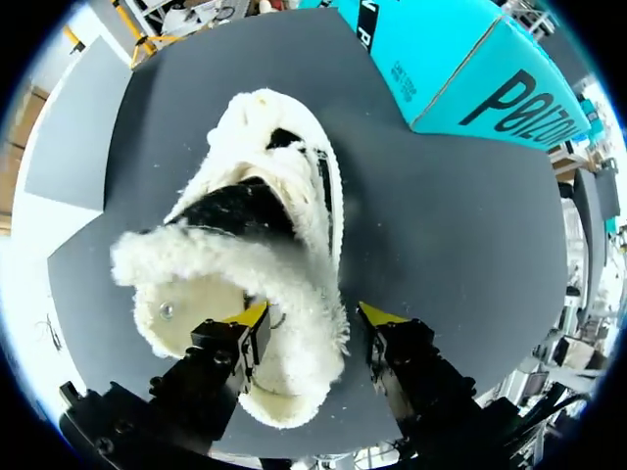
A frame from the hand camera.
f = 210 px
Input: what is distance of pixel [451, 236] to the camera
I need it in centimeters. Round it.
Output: That's 17 cm.
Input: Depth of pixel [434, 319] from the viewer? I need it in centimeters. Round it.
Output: Maybe 16 cm.
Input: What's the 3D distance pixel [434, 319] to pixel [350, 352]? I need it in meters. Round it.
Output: Somewhere around 0.09 m.
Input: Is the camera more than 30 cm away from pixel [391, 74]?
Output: No
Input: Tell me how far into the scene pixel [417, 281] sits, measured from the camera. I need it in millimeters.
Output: Maybe 166 mm.
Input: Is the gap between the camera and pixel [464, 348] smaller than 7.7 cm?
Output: No
